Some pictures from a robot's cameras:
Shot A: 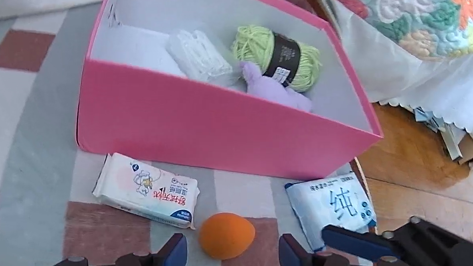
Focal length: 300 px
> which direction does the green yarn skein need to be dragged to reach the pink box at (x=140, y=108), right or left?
left
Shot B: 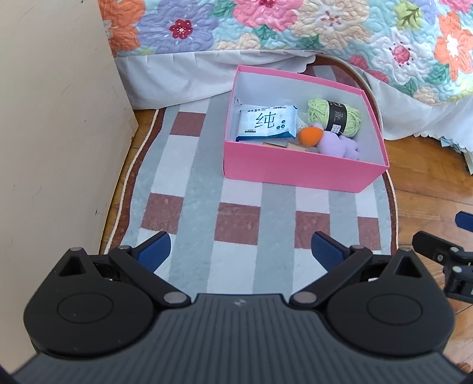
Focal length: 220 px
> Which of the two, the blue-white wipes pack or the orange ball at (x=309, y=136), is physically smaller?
orange ball
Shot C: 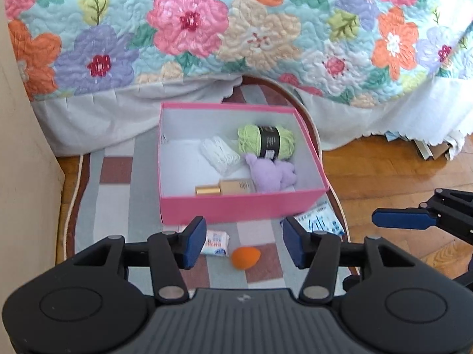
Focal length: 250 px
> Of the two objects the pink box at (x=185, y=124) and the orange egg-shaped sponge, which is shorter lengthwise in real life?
orange egg-shaped sponge
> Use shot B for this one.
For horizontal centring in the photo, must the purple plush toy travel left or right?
left
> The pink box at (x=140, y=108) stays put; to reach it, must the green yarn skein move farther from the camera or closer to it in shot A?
closer
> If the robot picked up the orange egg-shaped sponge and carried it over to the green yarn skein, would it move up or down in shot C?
up
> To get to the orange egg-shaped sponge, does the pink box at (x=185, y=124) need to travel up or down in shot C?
down
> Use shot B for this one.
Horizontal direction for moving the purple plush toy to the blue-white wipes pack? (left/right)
left
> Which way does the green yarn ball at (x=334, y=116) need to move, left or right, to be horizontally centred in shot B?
left
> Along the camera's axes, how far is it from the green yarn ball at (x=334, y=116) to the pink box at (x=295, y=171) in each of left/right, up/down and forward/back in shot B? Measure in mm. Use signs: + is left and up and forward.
(102, -117, -51)
